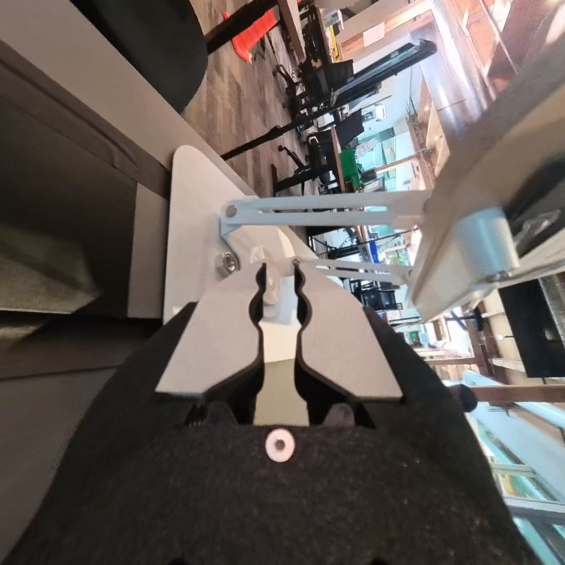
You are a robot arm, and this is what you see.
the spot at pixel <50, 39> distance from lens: 109 millimetres
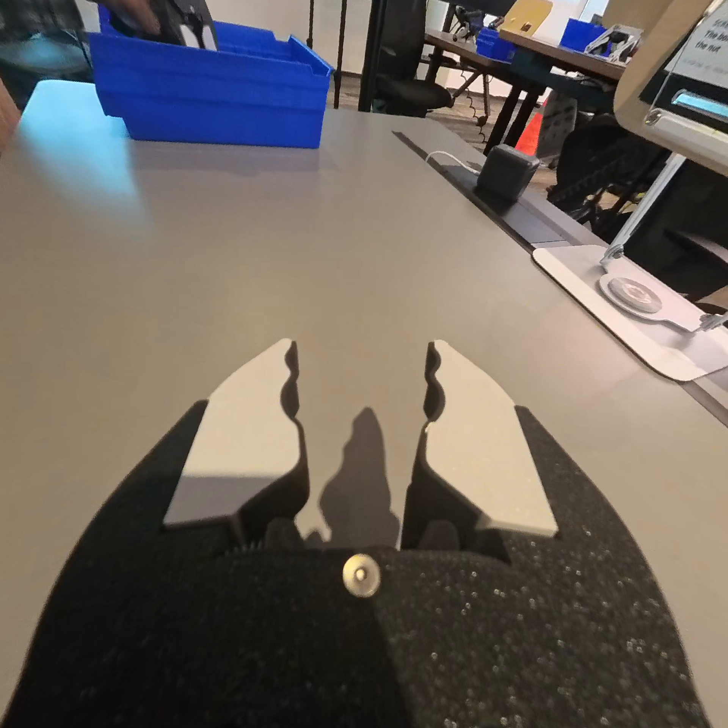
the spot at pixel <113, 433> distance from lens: 182 millimetres
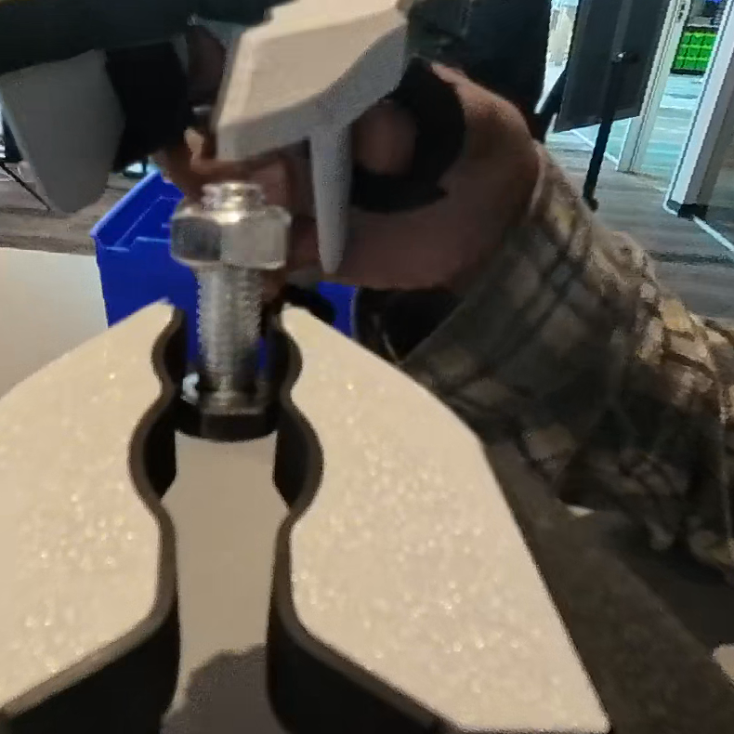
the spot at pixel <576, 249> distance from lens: 298 millimetres
